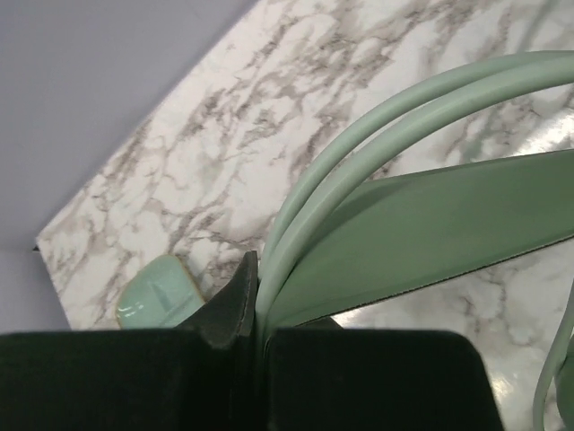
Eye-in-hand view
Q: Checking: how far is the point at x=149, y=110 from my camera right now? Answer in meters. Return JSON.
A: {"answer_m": 0.572}
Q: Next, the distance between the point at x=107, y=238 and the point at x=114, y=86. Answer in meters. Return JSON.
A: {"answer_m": 0.234}
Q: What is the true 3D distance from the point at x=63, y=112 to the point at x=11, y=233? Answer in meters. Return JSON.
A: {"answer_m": 0.256}
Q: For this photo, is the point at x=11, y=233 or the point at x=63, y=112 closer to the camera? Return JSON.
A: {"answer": "point at x=63, y=112"}
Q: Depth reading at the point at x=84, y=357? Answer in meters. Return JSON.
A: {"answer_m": 0.032}
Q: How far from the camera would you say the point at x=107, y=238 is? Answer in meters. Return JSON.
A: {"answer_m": 0.562}
